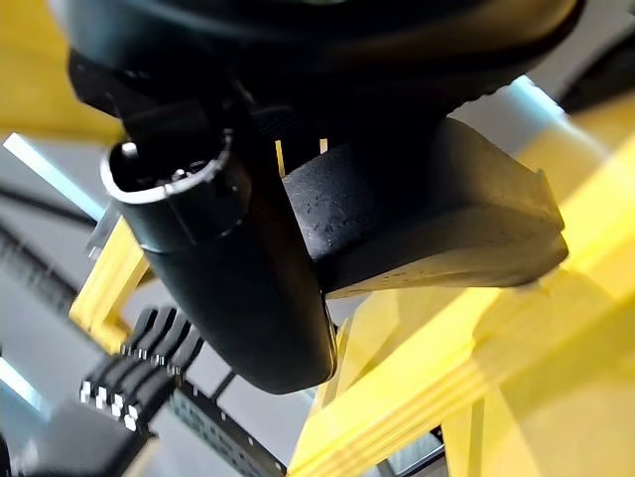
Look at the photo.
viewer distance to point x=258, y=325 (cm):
7.6
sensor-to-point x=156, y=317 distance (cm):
33.4
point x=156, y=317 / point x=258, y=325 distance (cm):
31.2
